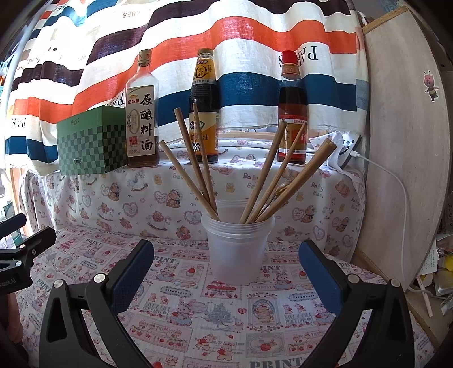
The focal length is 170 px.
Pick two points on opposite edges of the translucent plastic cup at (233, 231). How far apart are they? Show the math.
Actual size: about 12.8 cm
Edges: (218, 280), (244, 200)
Size in pixels = sqrt((244 - 218)^2 + (280 - 200)^2) = 84 px
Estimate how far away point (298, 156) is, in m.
0.32
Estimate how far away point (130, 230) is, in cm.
33.2
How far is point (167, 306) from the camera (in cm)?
17.5
